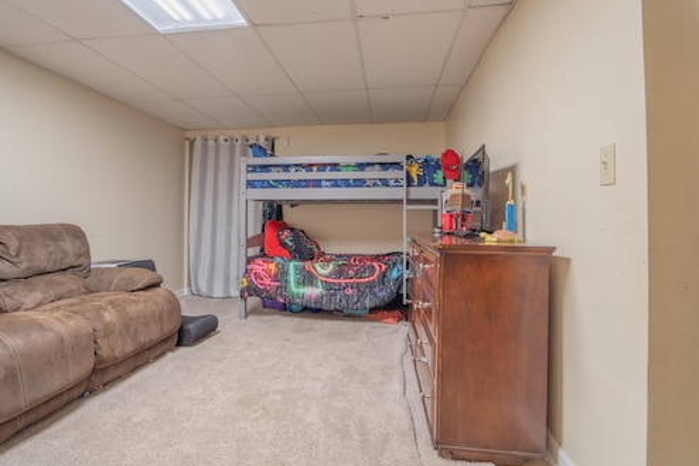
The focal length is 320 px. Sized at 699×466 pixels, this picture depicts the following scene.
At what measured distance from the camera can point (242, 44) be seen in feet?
6.90

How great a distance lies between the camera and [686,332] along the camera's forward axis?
95 centimetres

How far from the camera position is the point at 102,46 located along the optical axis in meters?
2.06

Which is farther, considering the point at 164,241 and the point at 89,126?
the point at 164,241

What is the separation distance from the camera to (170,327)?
7.42 ft

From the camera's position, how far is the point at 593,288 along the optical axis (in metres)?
1.17

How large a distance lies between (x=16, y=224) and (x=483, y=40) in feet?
11.8

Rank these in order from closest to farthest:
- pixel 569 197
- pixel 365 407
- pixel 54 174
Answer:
pixel 569 197 → pixel 365 407 → pixel 54 174

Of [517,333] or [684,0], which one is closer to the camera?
[684,0]

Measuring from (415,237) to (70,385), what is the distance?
2.09m

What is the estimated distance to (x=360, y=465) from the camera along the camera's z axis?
4.54 feet

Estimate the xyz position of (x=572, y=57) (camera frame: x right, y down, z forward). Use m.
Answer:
(0.83, -0.66, 1.22)

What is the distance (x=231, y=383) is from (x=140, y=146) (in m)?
2.90

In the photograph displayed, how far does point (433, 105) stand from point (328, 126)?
136cm

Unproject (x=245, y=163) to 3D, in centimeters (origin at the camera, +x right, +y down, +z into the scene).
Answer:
(-111, -74, 329)

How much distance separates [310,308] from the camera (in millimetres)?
3429

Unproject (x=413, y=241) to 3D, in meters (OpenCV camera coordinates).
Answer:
(0.43, 0.04, 2.28)

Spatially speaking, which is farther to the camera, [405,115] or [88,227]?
[405,115]

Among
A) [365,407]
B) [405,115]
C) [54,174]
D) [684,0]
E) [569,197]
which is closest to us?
[684,0]

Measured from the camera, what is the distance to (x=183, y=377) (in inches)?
79.1

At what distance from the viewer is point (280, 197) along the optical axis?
3.27 m

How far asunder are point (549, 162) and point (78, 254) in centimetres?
311

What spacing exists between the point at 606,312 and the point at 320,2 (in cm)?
189
